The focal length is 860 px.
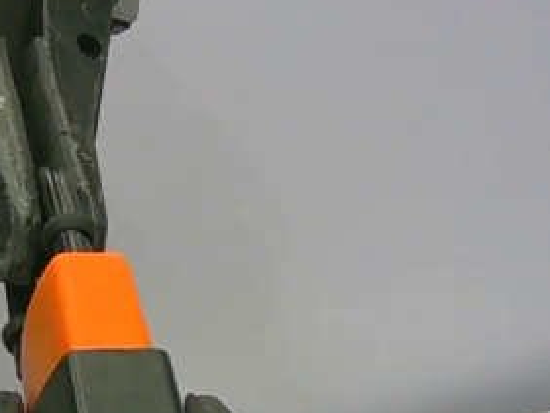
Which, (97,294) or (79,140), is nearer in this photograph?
(97,294)

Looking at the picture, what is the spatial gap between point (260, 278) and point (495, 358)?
29.2cm

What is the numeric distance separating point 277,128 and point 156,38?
0.136 metres

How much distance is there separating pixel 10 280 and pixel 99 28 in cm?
9.2

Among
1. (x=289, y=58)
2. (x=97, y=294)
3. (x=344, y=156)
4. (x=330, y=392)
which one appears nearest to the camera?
(x=97, y=294)

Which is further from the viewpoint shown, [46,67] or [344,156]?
[344,156]

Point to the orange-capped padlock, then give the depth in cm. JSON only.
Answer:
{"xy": [83, 319], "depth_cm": 12.8}

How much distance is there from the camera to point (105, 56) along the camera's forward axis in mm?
226

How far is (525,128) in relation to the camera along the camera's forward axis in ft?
2.784

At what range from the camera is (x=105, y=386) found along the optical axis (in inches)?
4.54

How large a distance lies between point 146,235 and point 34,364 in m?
0.636

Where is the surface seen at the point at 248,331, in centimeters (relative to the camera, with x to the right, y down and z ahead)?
(-2.8, 12.2, 83.6)

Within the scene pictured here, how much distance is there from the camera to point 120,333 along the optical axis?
0.128m

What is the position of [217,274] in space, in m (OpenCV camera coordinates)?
(-0.056, 0.064, 0.803)

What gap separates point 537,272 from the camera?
91.8 centimetres

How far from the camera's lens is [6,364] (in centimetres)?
77.1

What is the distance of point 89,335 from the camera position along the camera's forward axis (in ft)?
0.409

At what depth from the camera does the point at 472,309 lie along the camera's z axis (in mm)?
910
